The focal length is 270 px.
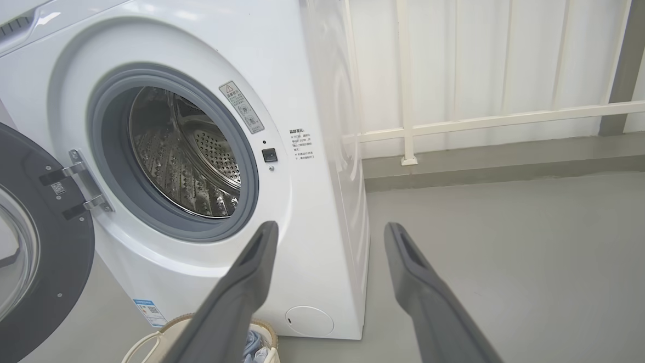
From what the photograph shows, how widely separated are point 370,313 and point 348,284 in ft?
0.677

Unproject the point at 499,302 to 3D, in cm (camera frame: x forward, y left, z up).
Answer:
(59.1, -39.6, -27.1)

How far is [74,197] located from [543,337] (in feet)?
3.023

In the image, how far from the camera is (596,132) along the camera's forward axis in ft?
3.576

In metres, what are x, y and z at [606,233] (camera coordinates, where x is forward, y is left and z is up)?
(0.703, -0.773, -0.140)

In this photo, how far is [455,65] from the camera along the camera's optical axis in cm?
104.2

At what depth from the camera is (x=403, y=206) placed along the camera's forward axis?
1.031 metres

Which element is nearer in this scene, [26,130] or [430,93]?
[26,130]

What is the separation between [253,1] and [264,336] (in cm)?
53.5

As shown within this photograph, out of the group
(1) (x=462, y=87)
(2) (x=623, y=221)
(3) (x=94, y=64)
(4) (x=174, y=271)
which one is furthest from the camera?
(1) (x=462, y=87)

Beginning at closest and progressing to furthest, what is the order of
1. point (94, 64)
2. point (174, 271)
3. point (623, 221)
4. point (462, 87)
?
point (94, 64) < point (174, 271) < point (623, 221) < point (462, 87)

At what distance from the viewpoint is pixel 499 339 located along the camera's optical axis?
1.693ft

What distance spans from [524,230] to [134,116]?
3.402 feet

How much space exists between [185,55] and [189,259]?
394mm

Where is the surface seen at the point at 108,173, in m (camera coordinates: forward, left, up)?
(0.490, 0.394, 0.014)

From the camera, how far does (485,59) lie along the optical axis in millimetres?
1016

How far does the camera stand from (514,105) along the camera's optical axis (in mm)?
1061

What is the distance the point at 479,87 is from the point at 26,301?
1410 millimetres

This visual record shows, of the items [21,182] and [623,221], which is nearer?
[21,182]

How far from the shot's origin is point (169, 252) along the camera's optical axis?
558 mm

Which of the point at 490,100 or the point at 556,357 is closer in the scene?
the point at 556,357

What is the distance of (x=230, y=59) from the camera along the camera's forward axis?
345 mm

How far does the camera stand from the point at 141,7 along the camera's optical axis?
338 millimetres
